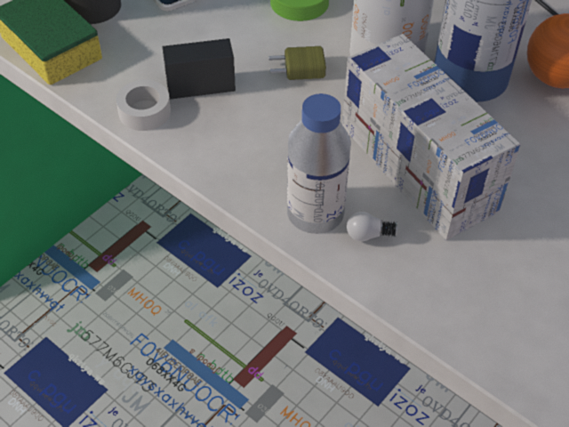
What is the depth value of the plug at (302, 62)?
A) 20.4 inches B) 34.5 inches
B) 34.5 inches
At what distance from the camera does the box at (428, 135) appear?
A) 28.4 inches B) 15.5 inches
A) 28.4 inches
Of the two, the bottle at (318, 166) and point (252, 123), which one is farther back?
A) the bottle at (318, 166) B) point (252, 123)
B) point (252, 123)
I'm trying to figure out if point (428, 111) or point (26, 55) is closer to the camera. Which?
A) point (26, 55) B) point (428, 111)
B) point (428, 111)
